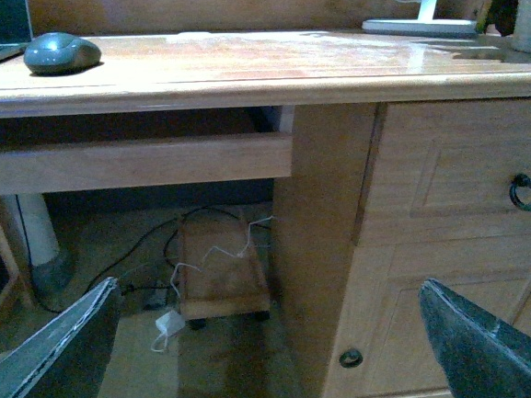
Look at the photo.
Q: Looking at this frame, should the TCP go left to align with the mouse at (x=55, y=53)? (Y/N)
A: Y
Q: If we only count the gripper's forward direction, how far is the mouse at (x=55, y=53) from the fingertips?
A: 12.6 in
